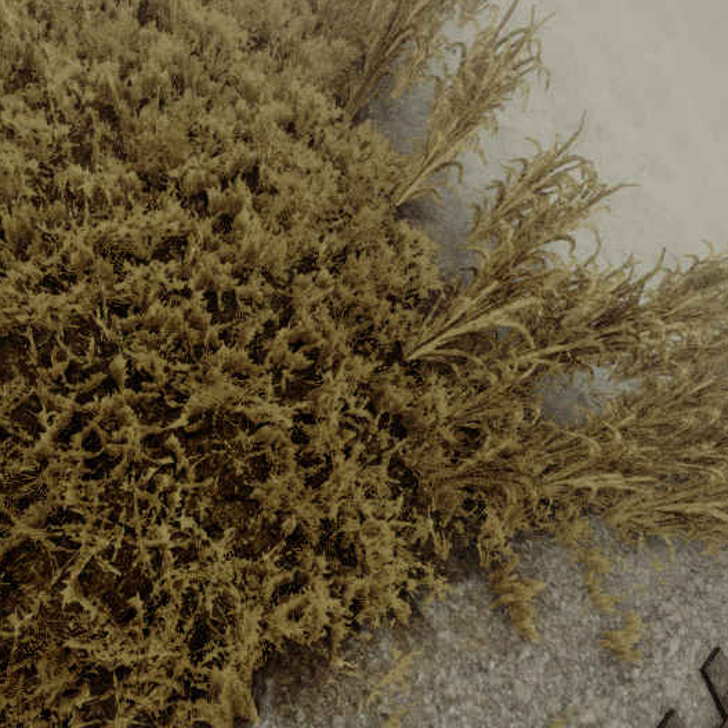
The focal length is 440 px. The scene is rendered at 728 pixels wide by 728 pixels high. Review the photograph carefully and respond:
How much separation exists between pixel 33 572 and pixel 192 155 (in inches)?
148

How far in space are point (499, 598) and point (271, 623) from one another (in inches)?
81.5

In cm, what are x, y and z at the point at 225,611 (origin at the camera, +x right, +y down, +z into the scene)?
(-106, 188, 325)

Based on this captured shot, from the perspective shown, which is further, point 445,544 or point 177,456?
point 445,544

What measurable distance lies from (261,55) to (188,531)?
557cm

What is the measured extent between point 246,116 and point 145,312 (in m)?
2.80

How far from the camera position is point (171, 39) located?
4.64 m

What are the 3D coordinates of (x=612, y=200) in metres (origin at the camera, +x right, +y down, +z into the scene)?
(5.05, -3.33, 9.55)

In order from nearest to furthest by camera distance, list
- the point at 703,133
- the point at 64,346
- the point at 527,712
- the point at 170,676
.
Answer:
the point at 170,676, the point at 64,346, the point at 527,712, the point at 703,133

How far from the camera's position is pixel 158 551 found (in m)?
3.19

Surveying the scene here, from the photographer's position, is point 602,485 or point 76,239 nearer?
point 76,239

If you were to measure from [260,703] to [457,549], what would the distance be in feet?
7.14

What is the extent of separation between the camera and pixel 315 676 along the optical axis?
314 centimetres

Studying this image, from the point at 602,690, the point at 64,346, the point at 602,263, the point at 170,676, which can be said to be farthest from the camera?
the point at 602,263

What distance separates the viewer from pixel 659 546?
5091 mm

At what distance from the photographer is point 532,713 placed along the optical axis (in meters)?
3.59

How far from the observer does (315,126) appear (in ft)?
17.4

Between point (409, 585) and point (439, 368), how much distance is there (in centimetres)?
242

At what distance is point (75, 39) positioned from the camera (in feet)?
13.7

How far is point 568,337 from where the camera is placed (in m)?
5.03

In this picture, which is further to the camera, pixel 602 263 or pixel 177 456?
pixel 602 263

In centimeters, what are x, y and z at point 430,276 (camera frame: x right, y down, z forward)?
(73, -98, 509)

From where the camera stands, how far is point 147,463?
3381 millimetres
